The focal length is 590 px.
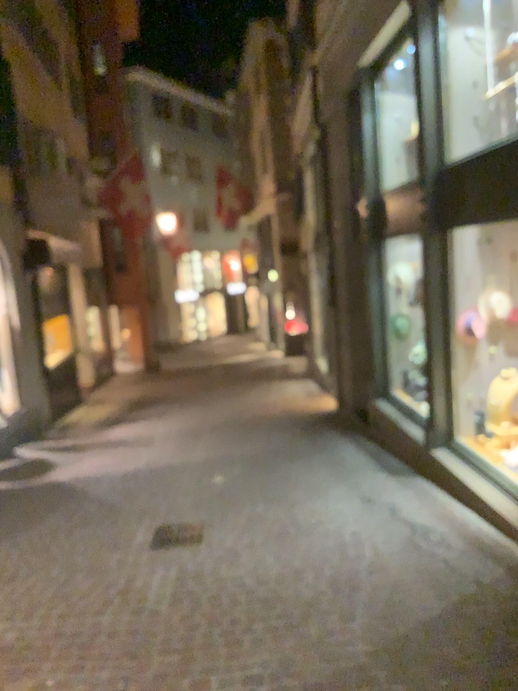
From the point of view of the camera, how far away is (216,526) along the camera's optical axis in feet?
14.3

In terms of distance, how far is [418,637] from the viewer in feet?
8.87

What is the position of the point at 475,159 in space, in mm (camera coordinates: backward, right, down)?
(-4062, 1489, -1226)

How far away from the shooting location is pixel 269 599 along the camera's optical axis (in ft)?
10.4

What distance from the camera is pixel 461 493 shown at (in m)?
4.45

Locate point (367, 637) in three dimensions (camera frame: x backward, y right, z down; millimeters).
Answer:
(-2746, 506, 1387)

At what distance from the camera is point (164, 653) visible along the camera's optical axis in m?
2.79

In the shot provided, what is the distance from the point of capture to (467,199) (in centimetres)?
418

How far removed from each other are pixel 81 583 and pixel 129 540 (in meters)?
0.65

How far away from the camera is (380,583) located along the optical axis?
3229 millimetres

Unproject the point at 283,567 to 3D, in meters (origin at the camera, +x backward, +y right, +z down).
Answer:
(-3.55, 0.15, 1.37)

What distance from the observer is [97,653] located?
2840 mm

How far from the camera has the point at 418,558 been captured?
348 cm

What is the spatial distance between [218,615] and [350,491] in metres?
2.05
